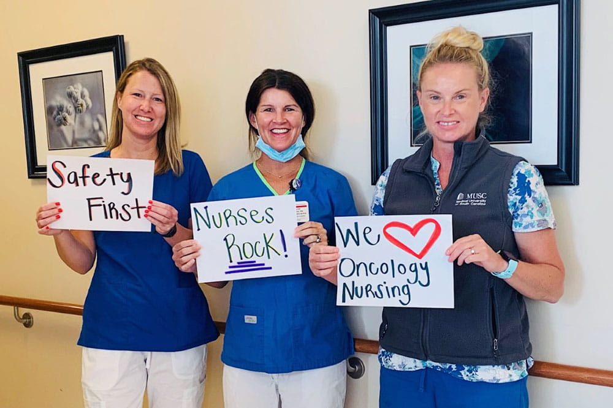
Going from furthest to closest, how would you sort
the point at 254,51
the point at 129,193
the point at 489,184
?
the point at 254,51 → the point at 129,193 → the point at 489,184

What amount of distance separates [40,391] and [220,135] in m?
1.50

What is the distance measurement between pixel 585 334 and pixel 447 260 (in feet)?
1.65

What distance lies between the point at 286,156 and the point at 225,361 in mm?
615

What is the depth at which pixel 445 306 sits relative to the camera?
4.31 feet

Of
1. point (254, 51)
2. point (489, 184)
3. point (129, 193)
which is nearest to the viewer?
point (489, 184)

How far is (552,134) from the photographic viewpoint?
4.87ft

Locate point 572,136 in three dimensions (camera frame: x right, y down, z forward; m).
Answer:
(0.68, -0.17, 1.46)

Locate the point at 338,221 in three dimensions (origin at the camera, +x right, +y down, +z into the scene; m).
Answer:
(0.08, 0.04, 1.42)

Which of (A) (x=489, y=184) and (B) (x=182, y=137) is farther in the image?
(B) (x=182, y=137)

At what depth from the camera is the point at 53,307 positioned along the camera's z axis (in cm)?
232

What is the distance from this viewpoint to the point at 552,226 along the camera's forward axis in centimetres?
130

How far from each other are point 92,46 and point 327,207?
1226 mm

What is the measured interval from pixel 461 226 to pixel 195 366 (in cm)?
93

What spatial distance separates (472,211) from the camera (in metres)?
1.32

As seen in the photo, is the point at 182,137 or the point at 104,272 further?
the point at 182,137

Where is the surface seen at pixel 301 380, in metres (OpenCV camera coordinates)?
(-0.01, 0.49, 1.58)

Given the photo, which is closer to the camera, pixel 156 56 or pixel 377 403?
pixel 377 403

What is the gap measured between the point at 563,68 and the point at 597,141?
8.1 inches

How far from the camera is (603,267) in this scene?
147 centimetres

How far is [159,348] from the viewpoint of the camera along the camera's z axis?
5.51ft

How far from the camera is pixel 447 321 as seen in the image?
137cm

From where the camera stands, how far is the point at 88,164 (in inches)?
63.3
